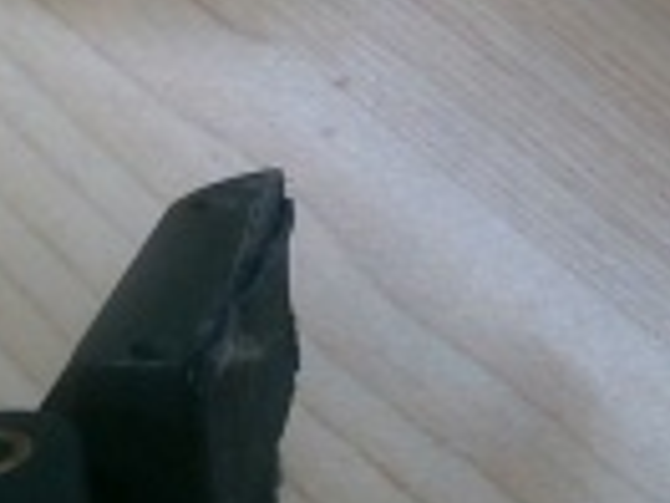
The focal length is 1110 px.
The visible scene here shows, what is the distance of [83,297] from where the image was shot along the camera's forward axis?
15.9 centimetres

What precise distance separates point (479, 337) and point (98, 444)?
90 mm

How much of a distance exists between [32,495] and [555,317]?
0.335 feet

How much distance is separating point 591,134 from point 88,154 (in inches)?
2.90

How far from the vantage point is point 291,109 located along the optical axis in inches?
6.45

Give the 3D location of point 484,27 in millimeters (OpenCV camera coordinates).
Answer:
(23, -34, 166)

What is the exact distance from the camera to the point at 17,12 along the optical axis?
0.551 feet

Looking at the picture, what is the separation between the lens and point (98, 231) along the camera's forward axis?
0.527 feet

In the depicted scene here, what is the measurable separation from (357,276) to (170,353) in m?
0.086

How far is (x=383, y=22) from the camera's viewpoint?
6.55 inches

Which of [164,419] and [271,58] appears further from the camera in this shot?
[271,58]

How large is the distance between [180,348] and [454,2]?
4.22 inches

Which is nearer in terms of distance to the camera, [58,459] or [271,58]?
[58,459]

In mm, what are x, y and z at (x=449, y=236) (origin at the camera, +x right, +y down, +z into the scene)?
(17, -2, 159)

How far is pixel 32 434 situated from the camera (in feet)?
0.236

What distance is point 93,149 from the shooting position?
163 mm

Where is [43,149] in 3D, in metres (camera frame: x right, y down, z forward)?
(-0.041, -0.015, 0.163)

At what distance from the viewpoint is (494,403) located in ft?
0.505

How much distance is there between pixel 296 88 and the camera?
0.539ft

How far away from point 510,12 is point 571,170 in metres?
0.026
